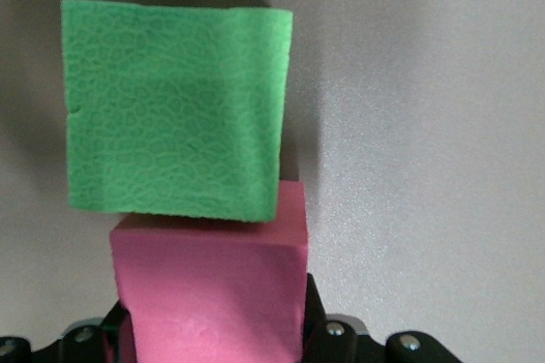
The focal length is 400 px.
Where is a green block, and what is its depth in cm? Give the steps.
Position in the image: (175, 90)
Opposite edges: (68, 106), (282, 116)
Span in pixels = √((282 − 68)² + (116 − 106)²) = 214 px
True span ≈ 6.2 cm
Depth = focal length × true span / span in pixels = 400 × 6.2 / 214 = 11.6 cm
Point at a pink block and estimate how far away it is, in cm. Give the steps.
Position in the image: (211, 290)
Opposite edges: (120, 297), (305, 284)
Span in pixels = √((305 − 120)² + (297 − 284)²) = 185 px
True span ≈ 5.6 cm
Depth = focal length × true span / span in pixels = 400 × 5.6 / 185 = 12.1 cm
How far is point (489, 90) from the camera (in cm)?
16.7
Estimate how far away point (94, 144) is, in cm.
11.7
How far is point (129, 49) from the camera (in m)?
0.113
